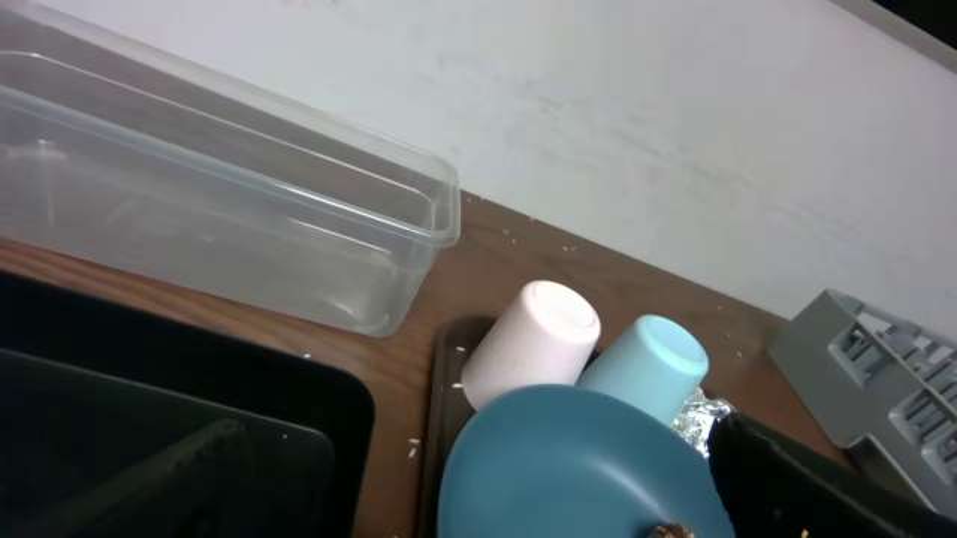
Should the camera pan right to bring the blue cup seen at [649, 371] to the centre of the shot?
yes
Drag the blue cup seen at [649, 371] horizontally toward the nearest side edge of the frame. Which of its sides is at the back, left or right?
left
